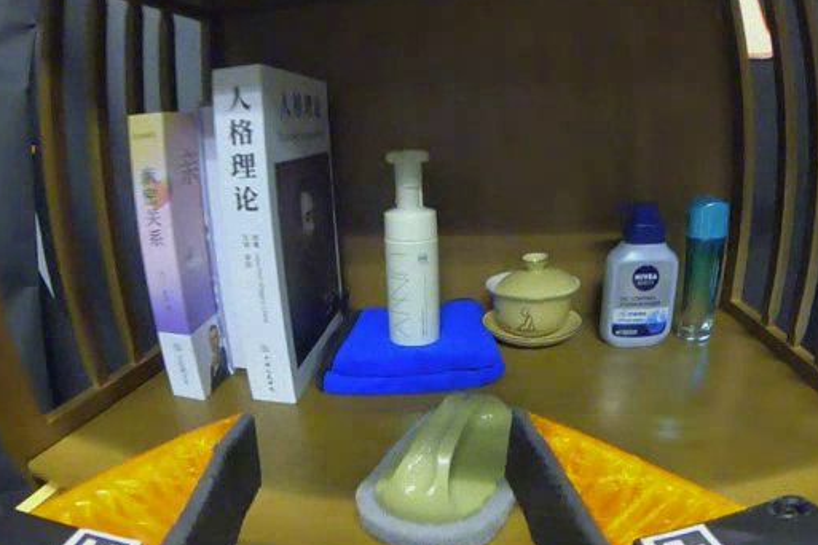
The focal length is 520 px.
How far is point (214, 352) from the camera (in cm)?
36.8
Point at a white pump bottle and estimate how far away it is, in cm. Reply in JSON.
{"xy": [410, 219], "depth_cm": 40.2}
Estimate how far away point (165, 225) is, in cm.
32.2
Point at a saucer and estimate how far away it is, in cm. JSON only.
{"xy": [550, 338], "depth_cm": 40.6}
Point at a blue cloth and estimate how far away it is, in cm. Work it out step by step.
Position in the image: (445, 367)
Opposite edges: (335, 357), (494, 340)
Apparent size = √((494 − 335)² + (357 − 340)²) = 160 px
Real size ≈ 12.1 cm
Distance from the camera = focal length × real size / apparent size = 520 × 12.1 / 160 = 39.3 cm
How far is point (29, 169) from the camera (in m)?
0.69
